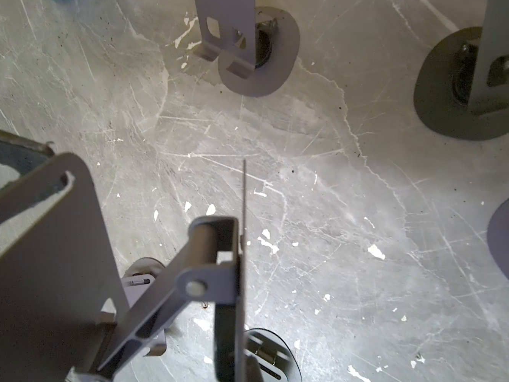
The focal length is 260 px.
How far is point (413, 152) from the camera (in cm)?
22.2
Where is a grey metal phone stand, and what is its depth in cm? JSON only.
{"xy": [255, 38], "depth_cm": 20.1}
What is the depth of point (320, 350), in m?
0.248
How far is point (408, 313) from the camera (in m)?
0.225
